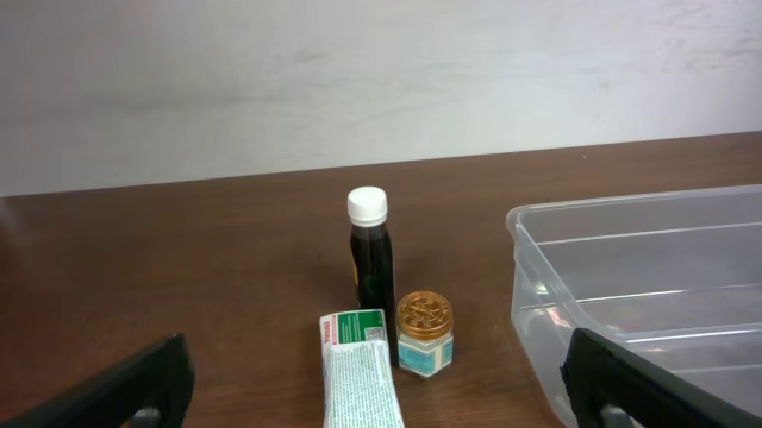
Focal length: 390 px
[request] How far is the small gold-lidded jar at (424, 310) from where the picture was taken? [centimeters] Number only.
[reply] 27
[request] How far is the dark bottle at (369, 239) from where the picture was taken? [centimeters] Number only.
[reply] 30
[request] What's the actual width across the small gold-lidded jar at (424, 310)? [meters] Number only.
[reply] 0.04
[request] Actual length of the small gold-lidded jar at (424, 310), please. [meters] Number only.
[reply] 0.06
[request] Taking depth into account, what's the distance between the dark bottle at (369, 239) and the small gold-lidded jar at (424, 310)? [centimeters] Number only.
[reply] 7
